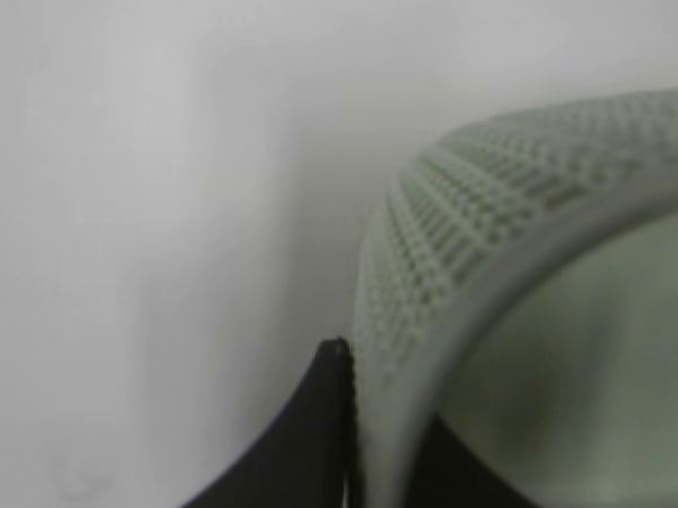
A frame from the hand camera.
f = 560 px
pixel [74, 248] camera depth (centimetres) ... 15.6
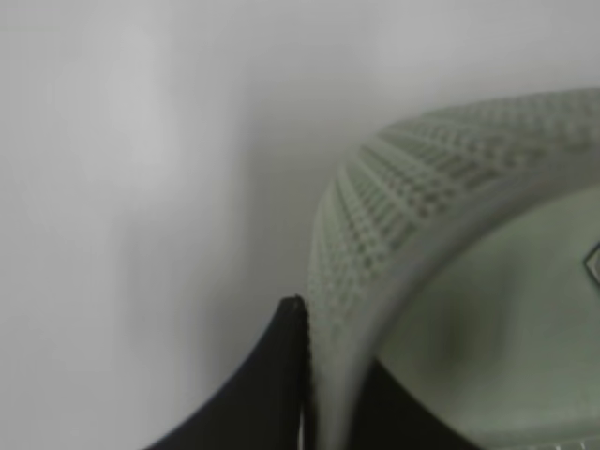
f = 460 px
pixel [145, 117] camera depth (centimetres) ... 16.6
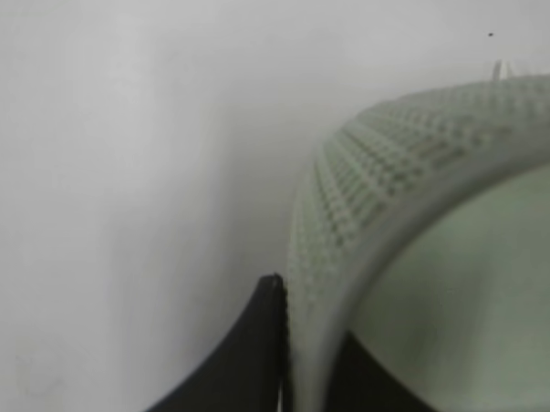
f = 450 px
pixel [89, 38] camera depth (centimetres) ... 15.2
